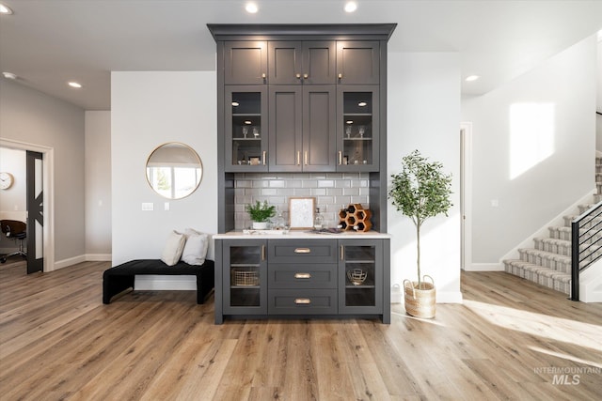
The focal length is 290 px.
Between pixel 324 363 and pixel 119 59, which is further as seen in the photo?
pixel 119 59

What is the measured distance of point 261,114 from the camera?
9.90ft

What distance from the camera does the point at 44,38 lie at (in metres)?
3.16

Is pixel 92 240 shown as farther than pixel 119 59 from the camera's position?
Yes

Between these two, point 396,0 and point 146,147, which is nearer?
point 396,0

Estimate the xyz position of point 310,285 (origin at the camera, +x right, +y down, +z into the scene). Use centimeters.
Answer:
(10, 85, 288)

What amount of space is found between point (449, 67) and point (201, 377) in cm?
407

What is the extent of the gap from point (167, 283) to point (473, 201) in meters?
5.01

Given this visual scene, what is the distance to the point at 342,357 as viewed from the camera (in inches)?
90.4

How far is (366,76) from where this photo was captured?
299cm

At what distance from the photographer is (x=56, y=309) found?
3.31m

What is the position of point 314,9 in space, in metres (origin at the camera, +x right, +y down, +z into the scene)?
(0.13, -1.76, 2.66)

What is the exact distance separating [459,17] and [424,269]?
107 inches

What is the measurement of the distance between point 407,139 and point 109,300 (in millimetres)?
4108

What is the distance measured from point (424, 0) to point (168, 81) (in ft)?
10.6

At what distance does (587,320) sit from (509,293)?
2.90ft

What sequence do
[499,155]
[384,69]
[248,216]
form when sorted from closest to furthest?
[384,69]
[248,216]
[499,155]

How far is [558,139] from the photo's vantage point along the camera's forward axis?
4891mm

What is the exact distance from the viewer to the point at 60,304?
345cm

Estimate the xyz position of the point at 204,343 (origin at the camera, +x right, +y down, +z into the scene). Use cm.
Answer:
(-85, 125, 254)

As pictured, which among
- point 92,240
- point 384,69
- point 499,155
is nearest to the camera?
point 384,69

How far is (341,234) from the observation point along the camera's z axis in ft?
9.56

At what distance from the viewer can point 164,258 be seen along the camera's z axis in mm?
3633
